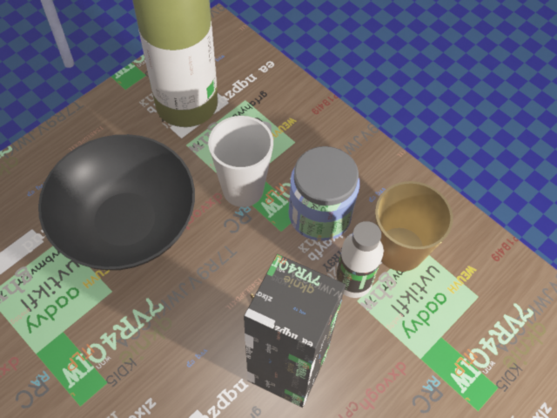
When the bowl at (x=117, y=202) and the bottle at (x=360, y=259) are compared by distance to the camera, the closer is the bottle.
The estimated depth of the cup at (x=412, y=224) from the camera is 87.9 cm.
Ranking the spot at pixel (x=342, y=143) and the jar at (x=323, y=193) by depth, the farther comes out as the spot at pixel (x=342, y=143).
Looking through the camera, the spot at pixel (x=252, y=185) is about 85.1 cm away.
The spot at pixel (x=392, y=407) lies at roughly 78.5 cm from the camera.
